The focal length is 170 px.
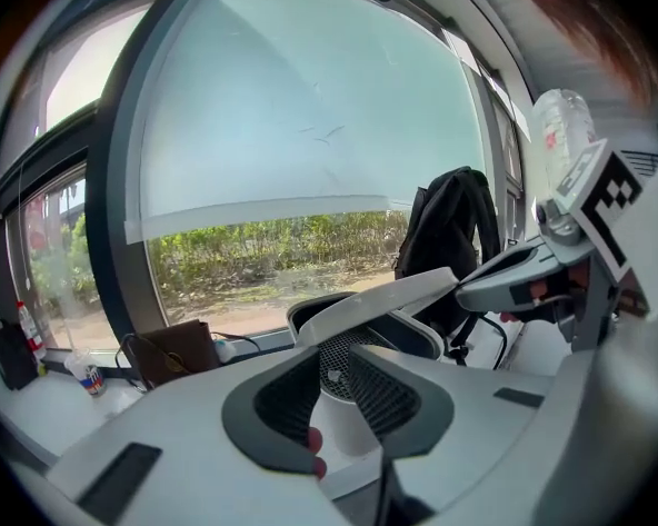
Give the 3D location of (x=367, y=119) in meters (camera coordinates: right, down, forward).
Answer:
(0.117, -0.449, 0.423)

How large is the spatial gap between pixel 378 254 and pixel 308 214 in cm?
144.9

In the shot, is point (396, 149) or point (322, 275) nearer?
point (396, 149)

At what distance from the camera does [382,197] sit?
0.493 metres

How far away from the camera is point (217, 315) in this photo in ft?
3.148

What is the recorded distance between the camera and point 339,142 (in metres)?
0.409

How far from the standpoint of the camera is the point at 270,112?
0.330 m

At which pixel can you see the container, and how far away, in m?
(416,338), 0.220 m

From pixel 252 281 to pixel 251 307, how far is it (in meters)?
0.424

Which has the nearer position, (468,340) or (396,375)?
(396,375)

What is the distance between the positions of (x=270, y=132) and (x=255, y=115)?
6.6 centimetres

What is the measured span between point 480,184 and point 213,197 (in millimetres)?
629

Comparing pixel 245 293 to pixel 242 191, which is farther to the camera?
pixel 245 293

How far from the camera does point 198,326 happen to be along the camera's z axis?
260 millimetres

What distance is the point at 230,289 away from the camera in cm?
132.0

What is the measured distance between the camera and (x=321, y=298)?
351mm

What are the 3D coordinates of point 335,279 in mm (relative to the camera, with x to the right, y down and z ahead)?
(54, 148, 1480)

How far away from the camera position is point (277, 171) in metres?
0.370
